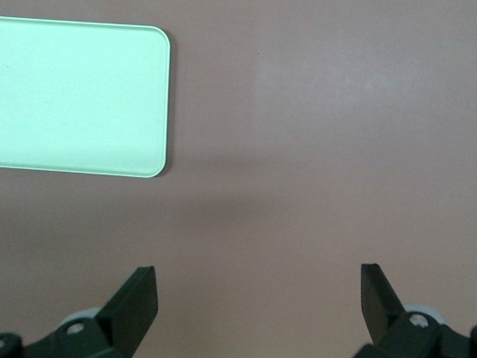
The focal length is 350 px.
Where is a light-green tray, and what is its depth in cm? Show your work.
Position in the image: (80, 87)
Edge pixels: (73, 170), (83, 22)
Apparent size = √((83 − 73)² + (170 − 22)²) = 148 px
Actual size ≈ 26.5 cm
Distance = focal length × actual size ÷ apparent size = 350 × 26.5 ÷ 148 = 62.7 cm
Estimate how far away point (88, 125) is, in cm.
62.1
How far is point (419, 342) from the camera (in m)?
0.094
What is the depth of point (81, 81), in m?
0.614
